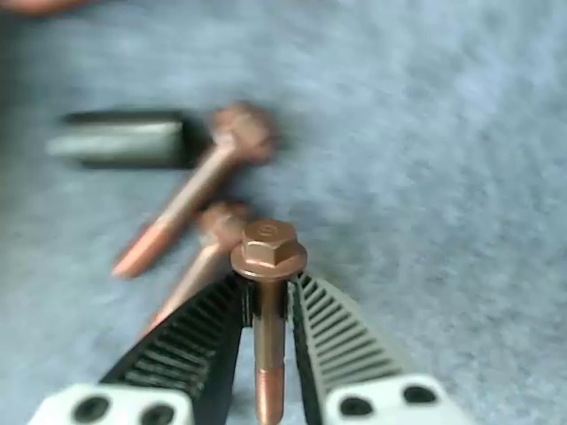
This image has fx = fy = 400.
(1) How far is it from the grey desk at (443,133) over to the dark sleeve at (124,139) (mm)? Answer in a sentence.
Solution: Taking depth into account, the grey desk at (443,133) and the dark sleeve at (124,139) are 94 mm apart.
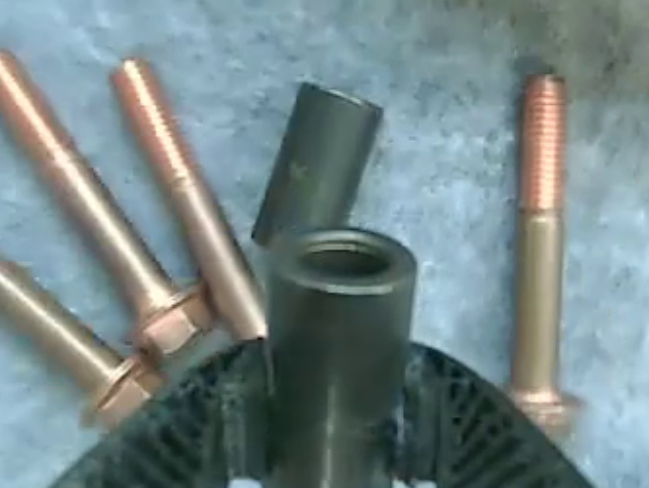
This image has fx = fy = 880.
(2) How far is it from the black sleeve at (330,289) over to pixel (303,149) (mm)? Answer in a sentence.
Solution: Taking depth into account, the black sleeve at (330,289) and pixel (303,149) are 73 mm apart.
